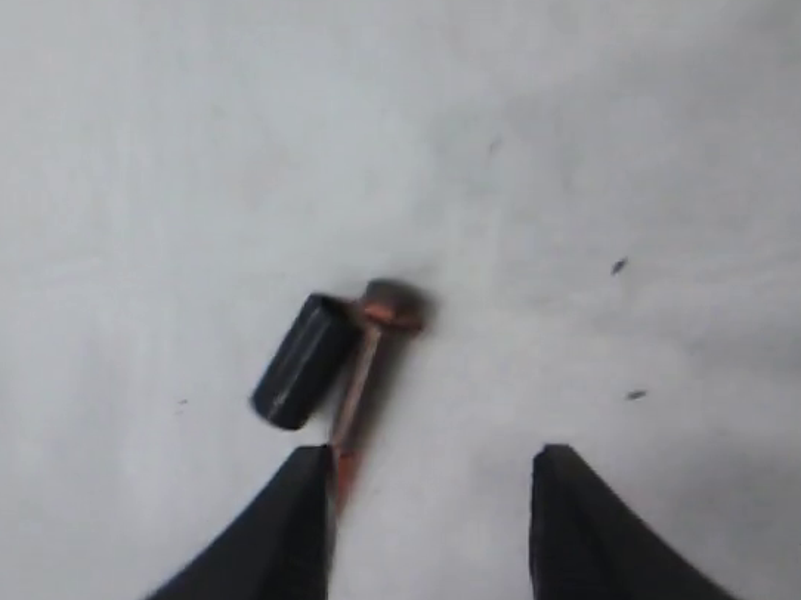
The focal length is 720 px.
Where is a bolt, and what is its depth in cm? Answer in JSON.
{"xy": [362, 379], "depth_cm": 20.0}
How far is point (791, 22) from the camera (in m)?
0.165
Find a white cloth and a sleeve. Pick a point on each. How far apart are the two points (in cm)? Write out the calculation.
White cloth: pixel (687, 155), depth: about 17.5 cm
Sleeve: pixel (302, 361), depth: about 19.8 cm
Offset in the image plane: about 11.0 cm
Depth offset = 19.8 - 17.5 = 2.3 cm
Distance = sqrt(offset in the image plane^2 + depth offset^2) = sqrt(11.0^2 + 2.3^2) = 11.2 cm
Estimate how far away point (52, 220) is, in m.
0.235
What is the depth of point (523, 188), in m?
0.188
